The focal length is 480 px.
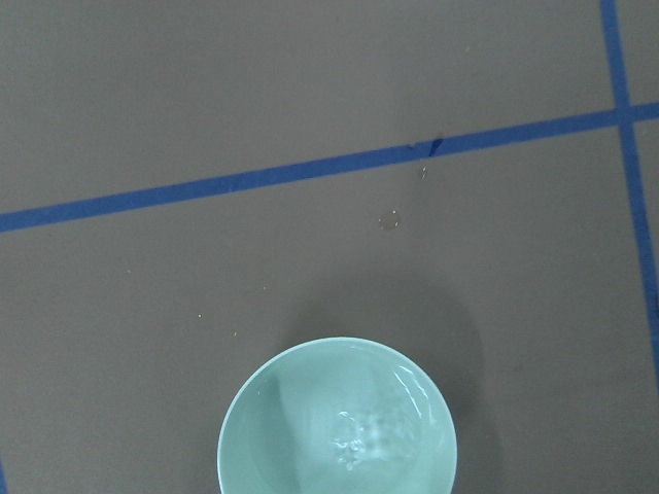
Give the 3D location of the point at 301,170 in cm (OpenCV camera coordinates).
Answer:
(-1.7, -4.6, 28.1)

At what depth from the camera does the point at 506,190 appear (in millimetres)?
289

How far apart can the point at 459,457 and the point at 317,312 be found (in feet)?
0.406

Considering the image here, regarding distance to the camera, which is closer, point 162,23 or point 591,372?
point 162,23

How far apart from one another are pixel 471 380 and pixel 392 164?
5.48 inches

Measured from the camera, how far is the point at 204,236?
278 millimetres

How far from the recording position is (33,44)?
10.58 inches

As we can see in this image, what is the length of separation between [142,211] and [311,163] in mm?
101

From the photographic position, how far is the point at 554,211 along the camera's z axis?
0.956 ft

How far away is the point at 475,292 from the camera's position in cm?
28.9

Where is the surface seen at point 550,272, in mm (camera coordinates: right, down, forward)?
(135, 14, 292)

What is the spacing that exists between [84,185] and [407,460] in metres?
0.245

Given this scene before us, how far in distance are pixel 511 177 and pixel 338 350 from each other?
0.147 m

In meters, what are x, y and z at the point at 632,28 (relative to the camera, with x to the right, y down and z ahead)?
(0.187, -0.136, 0.292)

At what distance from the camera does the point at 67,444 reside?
0.275m

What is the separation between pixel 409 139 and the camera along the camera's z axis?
0.285 m

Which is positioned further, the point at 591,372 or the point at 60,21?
the point at 591,372

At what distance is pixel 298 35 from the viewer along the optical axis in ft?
0.915

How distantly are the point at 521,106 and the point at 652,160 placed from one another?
9.0cm

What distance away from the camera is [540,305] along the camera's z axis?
292mm
